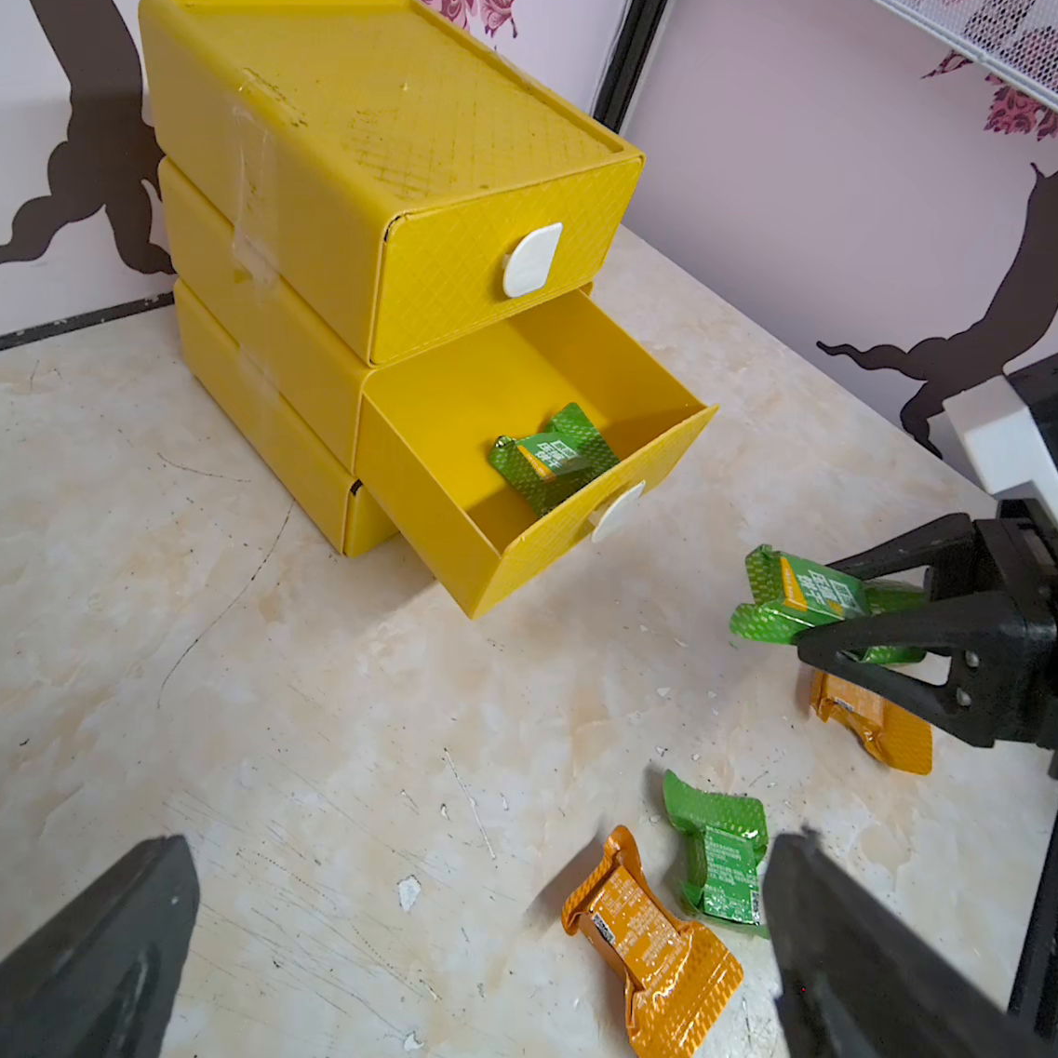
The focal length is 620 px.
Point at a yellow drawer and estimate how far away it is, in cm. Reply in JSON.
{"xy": [324, 488], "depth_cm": 37.2}
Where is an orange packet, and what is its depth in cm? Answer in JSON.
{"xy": [677, 965], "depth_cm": 30.3}
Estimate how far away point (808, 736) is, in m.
0.415
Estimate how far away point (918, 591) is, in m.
0.293
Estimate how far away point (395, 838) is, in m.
0.320
